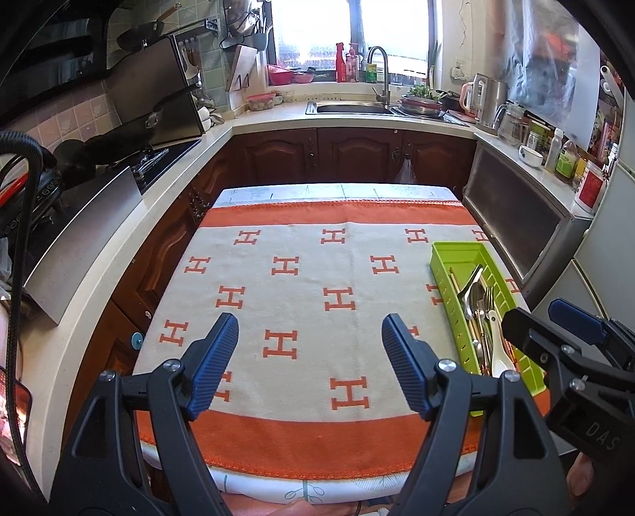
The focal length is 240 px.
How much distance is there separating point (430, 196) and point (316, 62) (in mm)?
1206

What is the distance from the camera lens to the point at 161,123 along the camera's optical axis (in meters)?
0.75

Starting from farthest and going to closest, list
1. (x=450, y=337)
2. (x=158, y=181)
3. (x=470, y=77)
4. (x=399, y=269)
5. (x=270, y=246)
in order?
(x=470, y=77), (x=158, y=181), (x=270, y=246), (x=399, y=269), (x=450, y=337)

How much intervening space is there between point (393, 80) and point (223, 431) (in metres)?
1.75

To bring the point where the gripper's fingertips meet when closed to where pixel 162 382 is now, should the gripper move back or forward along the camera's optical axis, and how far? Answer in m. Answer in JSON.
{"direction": "back", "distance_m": 0.068}

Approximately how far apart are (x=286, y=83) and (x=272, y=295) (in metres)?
1.35

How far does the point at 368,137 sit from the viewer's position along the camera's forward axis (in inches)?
36.30

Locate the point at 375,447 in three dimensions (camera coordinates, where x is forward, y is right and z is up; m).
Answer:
(0.208, 0.074, -0.225)

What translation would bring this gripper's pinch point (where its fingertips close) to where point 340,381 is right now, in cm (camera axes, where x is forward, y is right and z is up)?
(14.5, 3.8, -12.8)

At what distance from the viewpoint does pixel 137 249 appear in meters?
0.39

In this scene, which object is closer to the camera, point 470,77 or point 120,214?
point 120,214

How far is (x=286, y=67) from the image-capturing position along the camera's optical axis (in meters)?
1.21

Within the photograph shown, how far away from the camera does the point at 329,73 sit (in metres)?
1.21

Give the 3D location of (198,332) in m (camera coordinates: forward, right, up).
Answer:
(0.331, -0.171, -0.123)

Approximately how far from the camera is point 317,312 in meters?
0.35

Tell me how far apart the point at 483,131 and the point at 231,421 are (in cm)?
138.0

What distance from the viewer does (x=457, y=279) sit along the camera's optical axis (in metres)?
0.38

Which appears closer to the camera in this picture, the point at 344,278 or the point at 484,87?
the point at 344,278

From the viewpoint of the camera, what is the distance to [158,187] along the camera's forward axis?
1.630ft

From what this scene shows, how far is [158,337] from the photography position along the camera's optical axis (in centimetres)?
32.1

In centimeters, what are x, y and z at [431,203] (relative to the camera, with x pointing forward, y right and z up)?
(56.5, 30.7, 12.2)

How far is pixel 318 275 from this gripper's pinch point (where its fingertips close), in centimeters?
27.9

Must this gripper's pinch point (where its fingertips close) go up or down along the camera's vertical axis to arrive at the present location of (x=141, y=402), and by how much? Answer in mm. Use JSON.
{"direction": "down", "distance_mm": 18}

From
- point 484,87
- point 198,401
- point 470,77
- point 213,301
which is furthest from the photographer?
point 470,77

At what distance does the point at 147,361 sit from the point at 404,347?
14.75 inches

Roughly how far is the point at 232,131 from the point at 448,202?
0.82m

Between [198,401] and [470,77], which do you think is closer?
[198,401]
